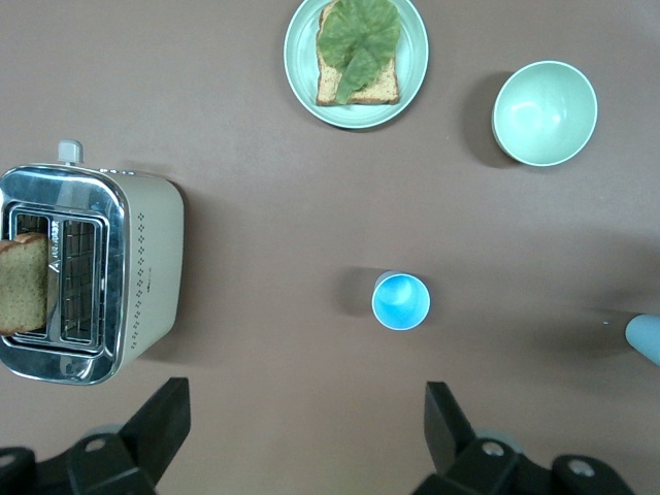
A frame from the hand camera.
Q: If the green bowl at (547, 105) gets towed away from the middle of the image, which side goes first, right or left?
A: right
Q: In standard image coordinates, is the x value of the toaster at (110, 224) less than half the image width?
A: yes
